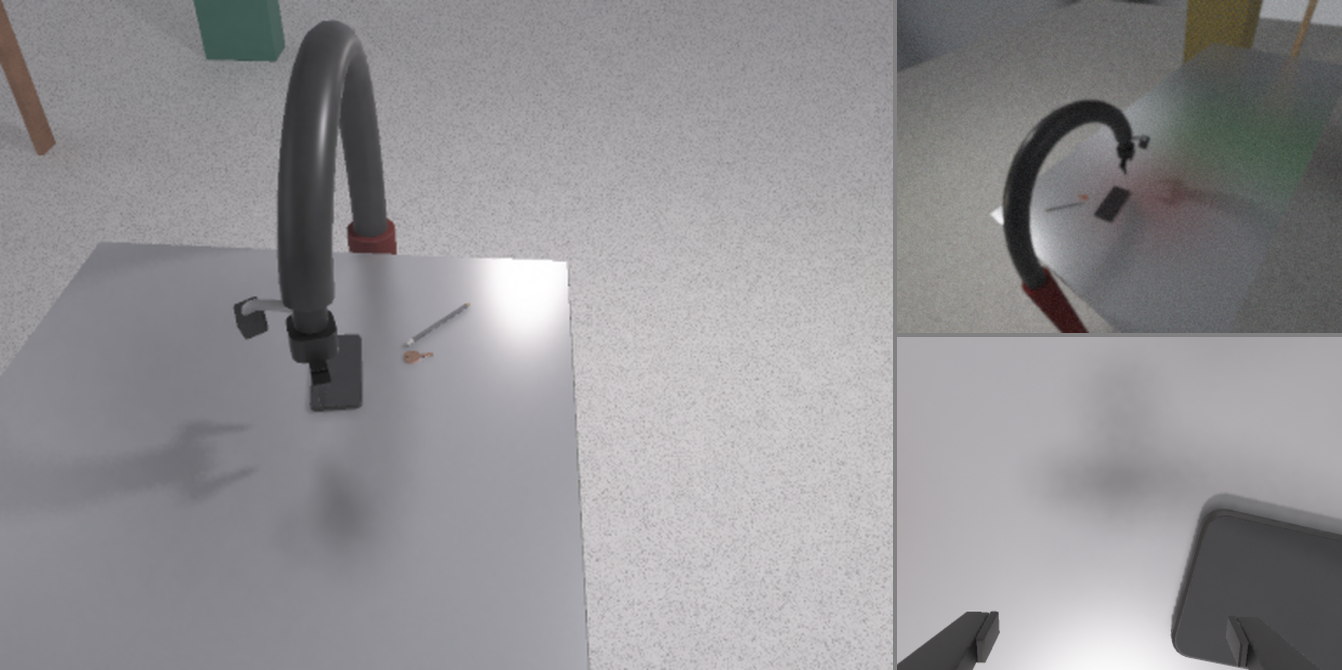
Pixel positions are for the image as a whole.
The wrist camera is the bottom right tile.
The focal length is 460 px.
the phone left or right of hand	Right
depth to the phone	22 centimeters
